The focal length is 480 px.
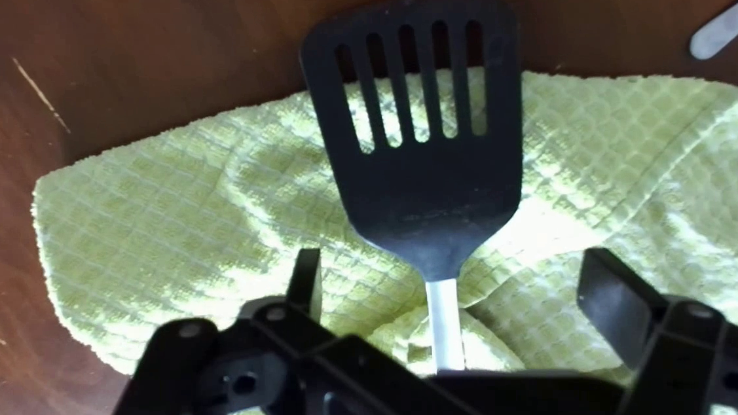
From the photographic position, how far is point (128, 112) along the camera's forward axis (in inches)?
8.29

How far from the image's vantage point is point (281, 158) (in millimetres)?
199

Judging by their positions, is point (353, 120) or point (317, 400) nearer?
point (317, 400)

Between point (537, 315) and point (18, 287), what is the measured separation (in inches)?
10.29

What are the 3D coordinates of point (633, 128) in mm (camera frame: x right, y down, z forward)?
(104, -31, 192)

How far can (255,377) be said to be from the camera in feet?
0.375

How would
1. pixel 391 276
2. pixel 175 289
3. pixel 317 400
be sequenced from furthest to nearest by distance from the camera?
pixel 391 276, pixel 175 289, pixel 317 400

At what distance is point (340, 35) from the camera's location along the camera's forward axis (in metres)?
0.178

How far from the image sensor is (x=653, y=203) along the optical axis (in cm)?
20.6

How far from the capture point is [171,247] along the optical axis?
199 millimetres

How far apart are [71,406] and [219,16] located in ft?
0.783

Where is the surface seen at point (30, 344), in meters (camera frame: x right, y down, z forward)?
(-0.185, 0.075, 0.260)

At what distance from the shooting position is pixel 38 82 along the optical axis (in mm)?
205

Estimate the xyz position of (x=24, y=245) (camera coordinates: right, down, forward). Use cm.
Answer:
(-17.1, 1.9, 23.6)

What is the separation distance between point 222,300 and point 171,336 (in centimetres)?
10.2

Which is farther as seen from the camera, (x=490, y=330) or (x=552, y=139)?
(x=490, y=330)

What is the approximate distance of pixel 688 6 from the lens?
193 mm

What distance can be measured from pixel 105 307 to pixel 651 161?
225 millimetres

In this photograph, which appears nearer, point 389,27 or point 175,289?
point 389,27

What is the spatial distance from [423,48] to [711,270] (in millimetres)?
153

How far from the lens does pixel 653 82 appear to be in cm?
19.7

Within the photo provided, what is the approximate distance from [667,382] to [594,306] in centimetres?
6.8

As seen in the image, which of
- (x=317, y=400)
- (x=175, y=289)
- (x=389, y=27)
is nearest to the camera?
(x=317, y=400)
